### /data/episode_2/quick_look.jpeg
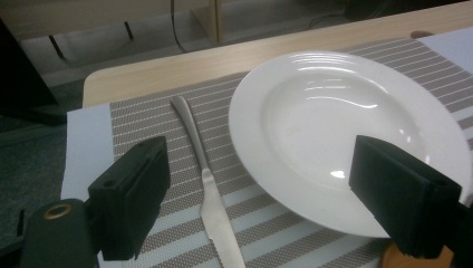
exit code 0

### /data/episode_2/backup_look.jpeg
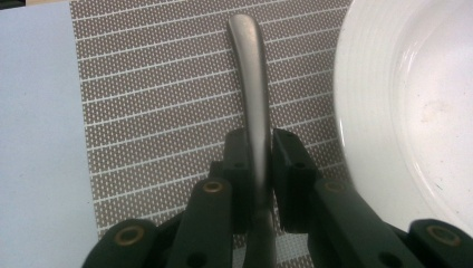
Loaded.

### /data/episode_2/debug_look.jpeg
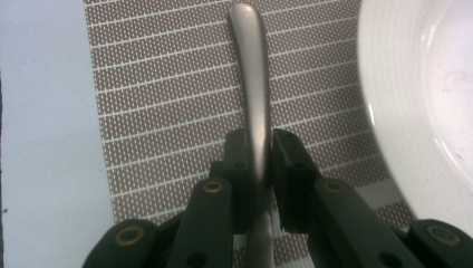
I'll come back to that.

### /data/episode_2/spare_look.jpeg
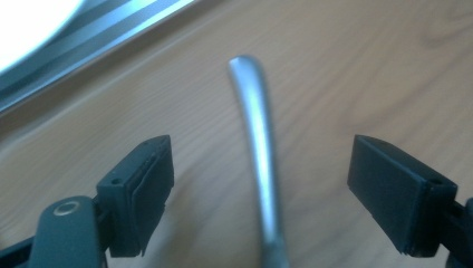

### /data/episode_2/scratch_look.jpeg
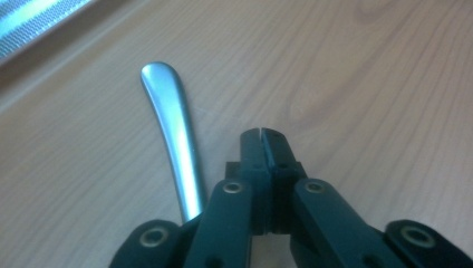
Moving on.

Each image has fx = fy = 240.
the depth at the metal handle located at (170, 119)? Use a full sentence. In this image, the depth of the metal handle located at (170, 119) is roughly 118 mm.
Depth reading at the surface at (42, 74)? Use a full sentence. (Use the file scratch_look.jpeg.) The camera is separated from the surface at (42, 74) by 121 mm.
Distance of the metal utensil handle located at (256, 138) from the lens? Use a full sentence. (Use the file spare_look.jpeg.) From the lens, the metal utensil handle located at (256, 138) is about 136 mm away.
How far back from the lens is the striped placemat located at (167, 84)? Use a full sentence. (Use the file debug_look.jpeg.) The camera depth at the striped placemat located at (167, 84) is 121 mm.
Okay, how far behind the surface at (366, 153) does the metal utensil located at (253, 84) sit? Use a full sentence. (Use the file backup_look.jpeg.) The front-to-back separation from the surface at (366, 153) back to the metal utensil located at (253, 84) is 24 mm.
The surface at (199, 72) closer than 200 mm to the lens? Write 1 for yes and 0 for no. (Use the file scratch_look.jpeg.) 1
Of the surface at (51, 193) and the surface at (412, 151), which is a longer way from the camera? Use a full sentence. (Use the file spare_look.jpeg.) Of the surface at (51, 193) and the surface at (412, 151), the more remote from the camera is the surface at (412, 151).
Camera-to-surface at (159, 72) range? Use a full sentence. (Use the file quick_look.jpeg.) Looking through the camera, the surface at (159, 72) is about 343 mm away.
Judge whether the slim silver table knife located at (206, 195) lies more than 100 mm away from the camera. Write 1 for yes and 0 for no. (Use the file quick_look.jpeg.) 1
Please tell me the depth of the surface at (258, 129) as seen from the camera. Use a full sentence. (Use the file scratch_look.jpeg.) The surface at (258, 129) appears at a camera distance of 121 mm.
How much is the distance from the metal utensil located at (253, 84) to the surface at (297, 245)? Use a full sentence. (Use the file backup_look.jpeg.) The distance of the metal utensil located at (253, 84) from the surface at (297, 245) is about 75 mm.
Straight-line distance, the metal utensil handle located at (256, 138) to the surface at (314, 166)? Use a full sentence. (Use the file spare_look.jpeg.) The distance separating the metal utensil handle located at (256, 138) and the surface at (314, 166) is roughly 35 mm.
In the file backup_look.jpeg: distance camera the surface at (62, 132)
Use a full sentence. The surface at (62, 132) has a depth from the camera of 121 mm.
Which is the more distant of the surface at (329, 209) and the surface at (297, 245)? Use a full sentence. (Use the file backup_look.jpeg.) Between the surface at (329, 209) and the surface at (297, 245), the more distant from the lens is the surface at (297, 245).
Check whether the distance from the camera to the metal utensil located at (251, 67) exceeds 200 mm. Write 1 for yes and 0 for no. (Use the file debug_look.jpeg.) 0
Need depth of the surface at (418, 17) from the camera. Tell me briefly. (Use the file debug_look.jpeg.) The surface at (418, 17) is at a depth of 104 mm.
